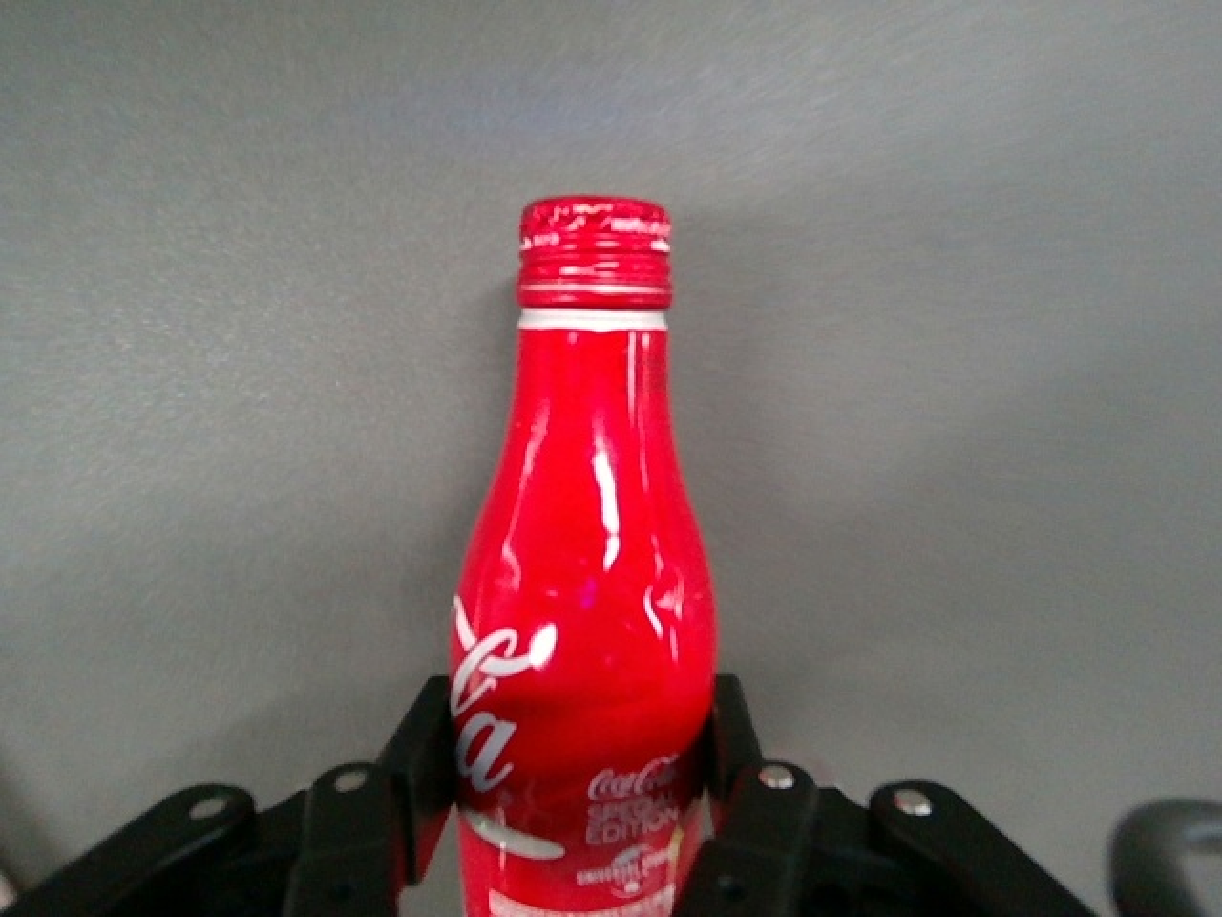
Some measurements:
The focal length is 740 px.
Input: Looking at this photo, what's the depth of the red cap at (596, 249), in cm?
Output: approx. 12.1 centimeters
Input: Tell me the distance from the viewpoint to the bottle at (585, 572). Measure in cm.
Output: approx. 12.3 centimeters
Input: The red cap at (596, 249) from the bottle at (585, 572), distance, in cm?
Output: approx. 5.3 centimeters
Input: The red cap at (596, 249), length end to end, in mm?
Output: approx. 26 millimeters
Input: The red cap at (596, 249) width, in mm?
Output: approx. 18 millimeters
